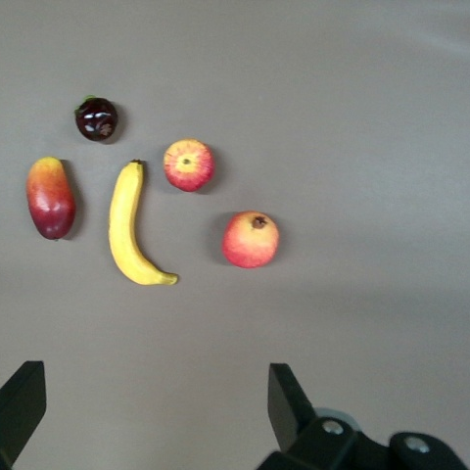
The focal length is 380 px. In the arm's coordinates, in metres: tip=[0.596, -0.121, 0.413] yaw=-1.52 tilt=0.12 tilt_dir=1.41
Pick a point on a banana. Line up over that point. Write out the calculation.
Banana: at (130, 259)
Going straight down, the gripper lands at: (207, 262)
Gap right in the picture ~ -0.110 m
Gap up in the picture ~ 0.009 m
Picture right, in the arm's axes = (cos(yaw), sin(yaw)) = (cos(-1.52), sin(-1.52)) = (0.051, -0.999)
Picture up, in the arm's axes = (-sin(yaw), cos(yaw)) = (0.999, 0.051)
Move = gap right * picture right + gap up * picture up = -0.110 * (0.051, -0.999) + 0.009 * (0.999, 0.051) = (0.003, 0.110) m
Goal = tip + move = (0.596, -0.121) + (0.003, 0.110) = (0.599, -0.011) m
Length of the move = sqrt(0.003**2 + 0.110**2) = 0.110 m
Lined up already (within 0.02 m)? 0.110 >= 0.02, so no
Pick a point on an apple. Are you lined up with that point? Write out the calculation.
Apple: at (252, 235)
Going straight down, the gripper lands at: (207, 262)
Gap right in the picture ~ 0.062 m
Gap up in the picture ~ 0.045 m
Picture right, in the arm's axes = (cos(yaw), sin(yaw)) = (cos(-1.52), sin(-1.52)) = (0.051, -0.999)
Picture up, in the arm's axes = (-sin(yaw), cos(yaw)) = (0.999, 0.051)
Move = gap right * picture right + gap up * picture up = 0.062 * (0.051, -0.999) + 0.045 * (0.999, 0.051) = (0.048, -0.060) m
Goal = tip + move = (0.596, -0.121) + (0.048, -0.060) = (0.644, -0.181) m
Length of the move = sqrt(0.048**2 + (-0.060)**2) = 0.077 m
Lined up (within 0.02 m)? 0.077 >= 0.02, so no
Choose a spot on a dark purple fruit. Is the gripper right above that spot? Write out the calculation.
Dark purple fruit: at (95, 117)
Going straight down, the gripper lands at: (207, 262)
Gap right in the picture ~ -0.149 m
Gap up in the picture ~ 0.211 m
Picture right, in the arm's axes = (cos(yaw), sin(yaw)) = (cos(-1.52), sin(-1.52)) = (0.051, -0.999)
Picture up, in the arm's axes = (-sin(yaw), cos(yaw)) = (0.999, 0.051)
Move = gap right * picture right + gap up * picture up = -0.149 * (0.051, -0.999) + 0.211 * (0.999, 0.051) = (0.203, 0.160) m
Goal = tip + move = (0.596, -0.121) + (0.203, 0.160) = (0.799, 0.039) m
Length of the move = sqrt(0.203**2 + 0.160**2) = 0.258 m
Lined up (within 0.02 m)? 0.258 >= 0.02, so no
